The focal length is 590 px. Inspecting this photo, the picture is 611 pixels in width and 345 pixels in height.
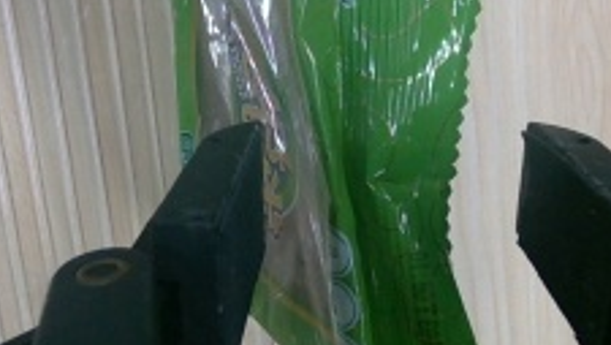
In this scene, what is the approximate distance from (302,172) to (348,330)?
0.025 metres

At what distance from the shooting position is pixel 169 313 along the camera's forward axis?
0.241 ft

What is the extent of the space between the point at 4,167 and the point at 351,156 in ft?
0.555

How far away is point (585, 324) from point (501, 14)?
200 millimetres

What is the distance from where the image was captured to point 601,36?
27.2 cm

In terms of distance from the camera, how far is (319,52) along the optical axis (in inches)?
3.30

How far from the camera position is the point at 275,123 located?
9.6 centimetres

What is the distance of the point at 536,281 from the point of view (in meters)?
0.290

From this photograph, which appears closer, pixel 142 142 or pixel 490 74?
pixel 142 142

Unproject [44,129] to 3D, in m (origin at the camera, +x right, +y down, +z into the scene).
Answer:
(-0.090, -0.015, 0.210)

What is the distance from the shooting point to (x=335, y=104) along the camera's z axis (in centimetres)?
8.5

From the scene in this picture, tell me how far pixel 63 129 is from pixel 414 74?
16.7cm

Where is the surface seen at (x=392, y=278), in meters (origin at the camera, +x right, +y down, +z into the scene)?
(0.011, 0.013, 0.076)

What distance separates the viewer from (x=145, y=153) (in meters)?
0.222

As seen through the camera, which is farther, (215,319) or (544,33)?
(544,33)

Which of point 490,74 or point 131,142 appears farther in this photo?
point 490,74

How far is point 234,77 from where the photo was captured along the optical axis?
13.3 centimetres
